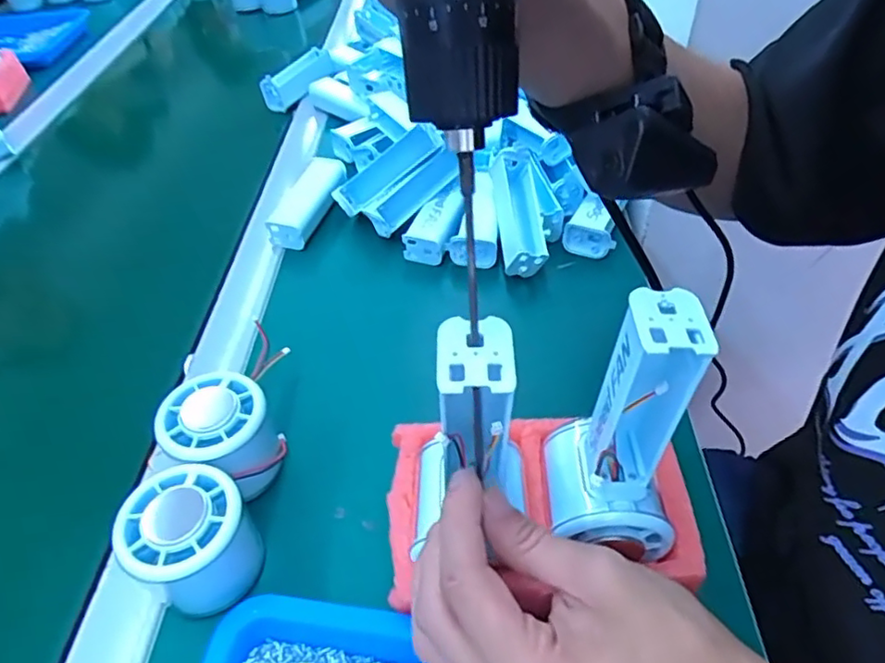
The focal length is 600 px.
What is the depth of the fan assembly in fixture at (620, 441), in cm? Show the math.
Opposite edges: (654, 289), (596, 543)
Physical span ≈ 10.8 cm
Span in pixels = sqrt((654 - 596)^2 + (543 - 289)^2) = 261 px
Distance from the camera = focal length * physical span / span in pixels = 600 * 10.8 / 261 = 24.8 cm
